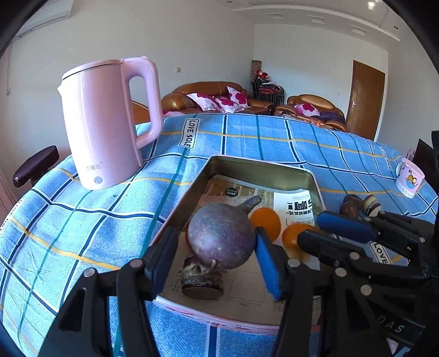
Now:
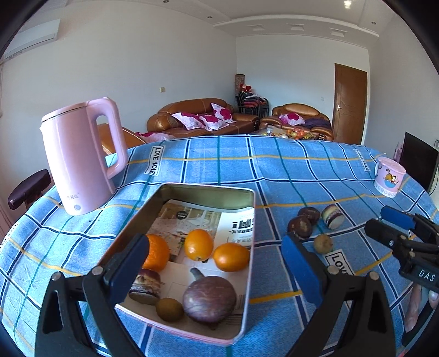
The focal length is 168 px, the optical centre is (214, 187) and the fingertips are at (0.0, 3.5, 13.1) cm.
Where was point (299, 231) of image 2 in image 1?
[351, 216]
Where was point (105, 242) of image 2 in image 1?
[141, 221]
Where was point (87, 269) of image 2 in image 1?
[117, 257]
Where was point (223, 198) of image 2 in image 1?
[276, 177]
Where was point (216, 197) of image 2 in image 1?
[268, 175]
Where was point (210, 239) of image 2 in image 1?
[277, 218]
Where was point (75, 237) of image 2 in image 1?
[96, 215]
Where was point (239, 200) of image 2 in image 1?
[293, 180]
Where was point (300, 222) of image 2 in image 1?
[351, 207]
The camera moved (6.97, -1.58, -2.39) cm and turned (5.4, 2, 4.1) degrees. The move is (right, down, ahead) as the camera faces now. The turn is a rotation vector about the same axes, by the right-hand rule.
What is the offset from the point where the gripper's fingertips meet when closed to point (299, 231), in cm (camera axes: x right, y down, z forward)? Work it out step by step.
Match in image 1: (351, 216)
Lens distortion: too large to triangulate
Estimated depth ≈ 19.6 cm
Right of the camera ≈ 11.1 cm
Down from the camera ≈ 5.7 cm
From the fingertips = (right, down, depth) - fingertips = (11.1, 5.7, 19.6) - (0.0, 3.5, 13.1) = (11.1, 2.2, 6.5) cm
Is that point where the fingertips would close? no
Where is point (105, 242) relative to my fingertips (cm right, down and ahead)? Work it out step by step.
Match in image 1: (141, 221)
Lens distortion: too large to triangulate
Estimated depth ≈ 20.0 cm
Right of the camera ≈ -16.1 cm
Down from the camera ≈ 8.0 cm
From the fingertips = (right, down, depth) - fingertips = (-16.1, 8.0, 20.0) - (0.0, 3.5, 13.1) = (-16.1, 4.5, 6.9) cm
Is that point where the fingertips would close? no
